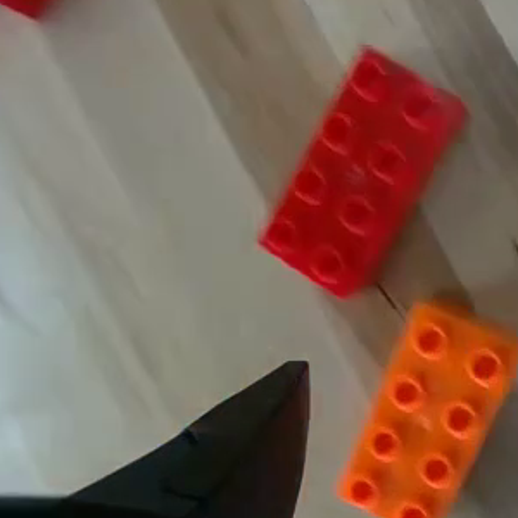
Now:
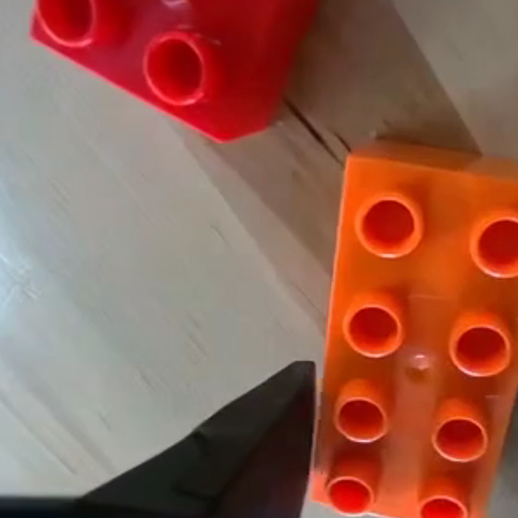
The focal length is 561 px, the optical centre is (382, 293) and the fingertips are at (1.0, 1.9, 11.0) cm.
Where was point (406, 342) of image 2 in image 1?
[420, 407]
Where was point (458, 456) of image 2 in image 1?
[433, 483]
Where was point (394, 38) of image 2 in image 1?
[437, 256]
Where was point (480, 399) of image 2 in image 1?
[453, 451]
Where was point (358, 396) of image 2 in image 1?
[387, 431]
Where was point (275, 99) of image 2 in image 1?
[372, 282]
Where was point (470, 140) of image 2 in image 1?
[473, 309]
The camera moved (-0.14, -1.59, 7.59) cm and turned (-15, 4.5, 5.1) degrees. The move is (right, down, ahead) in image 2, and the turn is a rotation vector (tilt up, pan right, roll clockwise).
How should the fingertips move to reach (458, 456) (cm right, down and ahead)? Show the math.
Match in image 1: (433, 483)
Lens distortion: small
Without the rotation = (433, 483) rotated by (15, -4.5, -5.1) degrees = (397, 326)
Shift in y = 326 - 456 = -130 px
Pixels from centre = 326 - 293 = 33 px
Depth = (focal length · move down - pixels from centre · move ahead) / shift = (561 · (-1.59) - 33 · 7.59) / (-130) = (-891.99 - 250.47) / (-130) = -1142.46 / (-130) = 8.8 cm
Right of the camera = (x - centre x) · depth / focal length = (458 - 382) · 8.8 / 561 = 1.2 cm
Down from the camera = (y - centre y) · depth / focal length = (456 - 293) · 8.8 / 561 = 2.6 cm
Offset = (right, down, depth) - fingertips = (1.2, 2.6, 8.8) - (1.0, 1.9, 11.0) = (0.2, 0.7, -2.2) cm
Between the fingers? yes
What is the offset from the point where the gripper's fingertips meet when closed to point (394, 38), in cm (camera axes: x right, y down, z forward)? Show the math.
Match in image 1: (437, 256)
Lens distortion: small
Without the rotation = (437, 256) rotated by (15, -4.5, -5.1) degrees = (384, 100)
Shift in y = 100 - 38 = 62 px
Pixels from centre = 100 - 293 = -193 px
Depth = (focal length · move down - pixels from centre · move ahead) / shift = (561 · (-1.59) - (-193) · 7.59) / 62 = (-891.99 - (-1464.87)) / 62 = 572.88 / 62 = 9.2 cm
Right of the camera = (x - centre x) · depth / focal length = (394 - 382) · 9.2 / 561 = 0.2 cm
Down from the camera = (y - centre y) · depth / focal length = (38 - 293) · 9.2 / 561 = -4.2 cm
Offset = (right, down, depth) - fingertips = (0.2, -4.2, 9.2) - (1.0, 1.9, 11.0) = (-0.8, -6.1, -1.8) cm
Between the fingers? no
